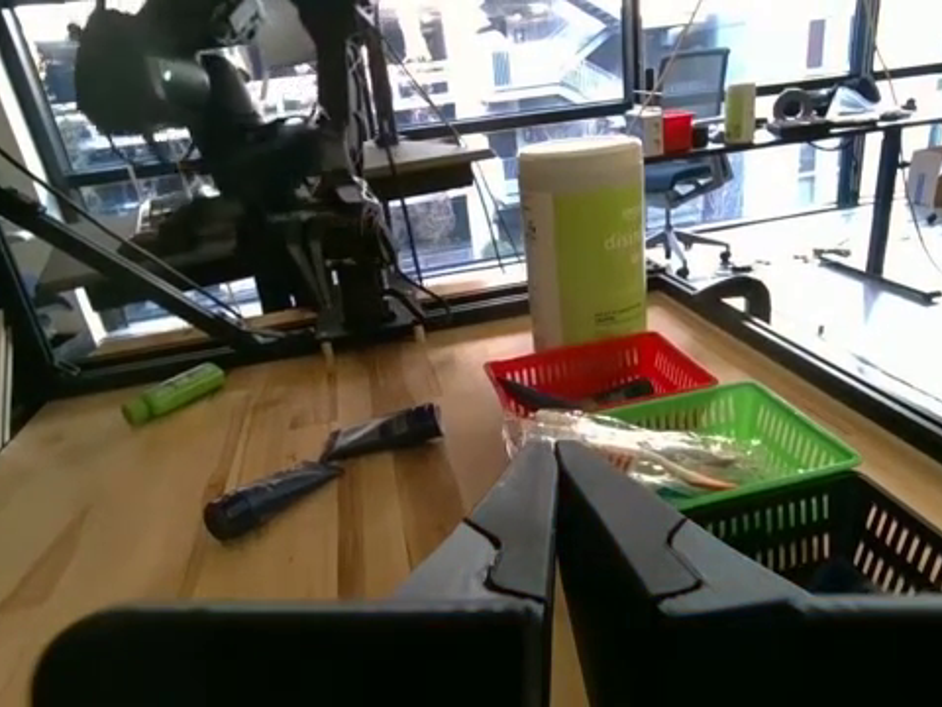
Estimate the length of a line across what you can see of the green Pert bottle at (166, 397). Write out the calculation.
Actual size ~ 9.9 cm
Edges: (126, 417), (221, 370)
Apparent size = sqrt((221 - 126)**2 + (417 - 370)**2) = 106 px
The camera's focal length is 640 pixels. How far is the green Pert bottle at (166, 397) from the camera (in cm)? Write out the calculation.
Distance = focal length * actual size / apparent size = 640 * 9.9 / 106 = 59.8 cm
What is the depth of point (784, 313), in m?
2.887
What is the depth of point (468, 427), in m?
0.543
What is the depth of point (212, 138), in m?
0.488
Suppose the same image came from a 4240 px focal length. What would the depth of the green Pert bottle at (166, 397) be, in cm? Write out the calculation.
Distance = focal length * actual size / apparent size = 4240 * 9.9 / 106 = 396.0 cm
